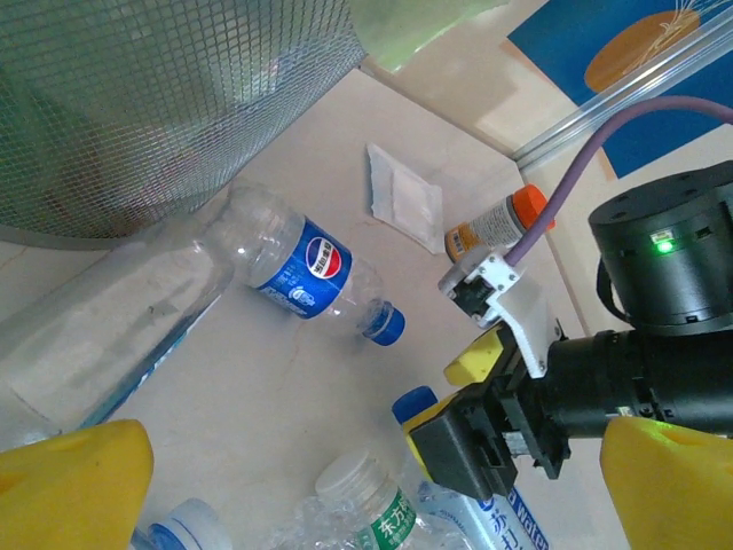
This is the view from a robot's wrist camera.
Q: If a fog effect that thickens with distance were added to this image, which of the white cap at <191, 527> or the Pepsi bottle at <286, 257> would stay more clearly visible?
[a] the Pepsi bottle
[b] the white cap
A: b
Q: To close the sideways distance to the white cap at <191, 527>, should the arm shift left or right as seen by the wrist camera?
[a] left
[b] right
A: a
